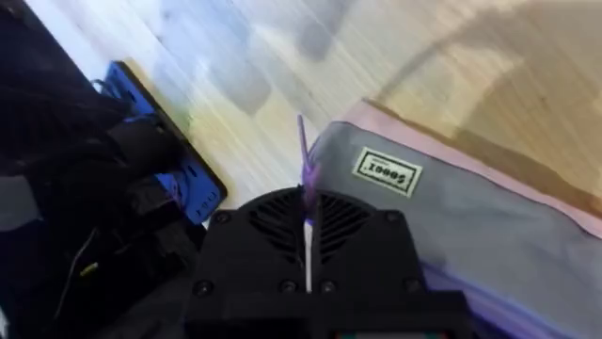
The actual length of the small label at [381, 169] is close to 4.0 centimeters.
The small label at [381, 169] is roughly 2.0 centimeters across.
